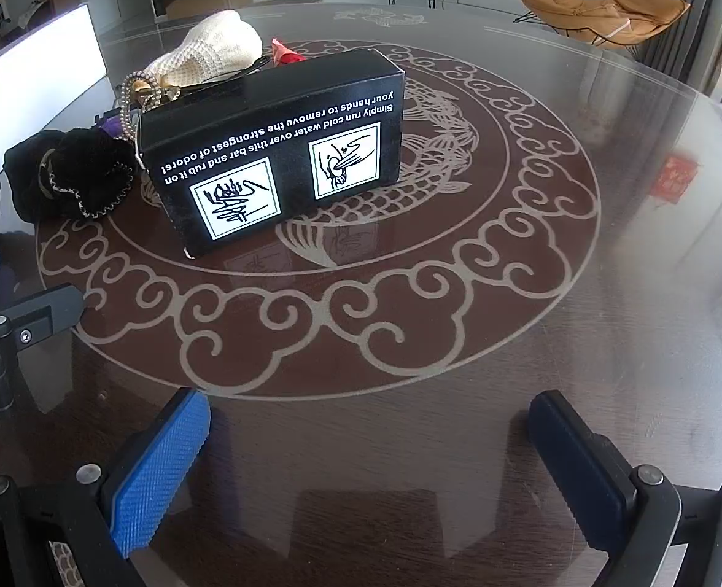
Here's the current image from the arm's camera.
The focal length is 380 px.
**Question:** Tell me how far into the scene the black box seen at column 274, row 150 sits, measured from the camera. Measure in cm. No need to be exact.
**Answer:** roughly 13 cm

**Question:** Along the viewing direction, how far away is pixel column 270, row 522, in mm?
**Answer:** roughly 94 mm

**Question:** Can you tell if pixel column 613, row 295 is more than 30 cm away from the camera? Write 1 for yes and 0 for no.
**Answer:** 0

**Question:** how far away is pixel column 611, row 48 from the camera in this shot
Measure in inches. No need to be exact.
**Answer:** roughly 48 in

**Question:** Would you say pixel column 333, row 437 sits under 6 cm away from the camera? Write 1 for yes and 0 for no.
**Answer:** 0

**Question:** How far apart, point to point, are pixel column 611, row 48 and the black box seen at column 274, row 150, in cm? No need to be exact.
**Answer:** roughly 199 cm

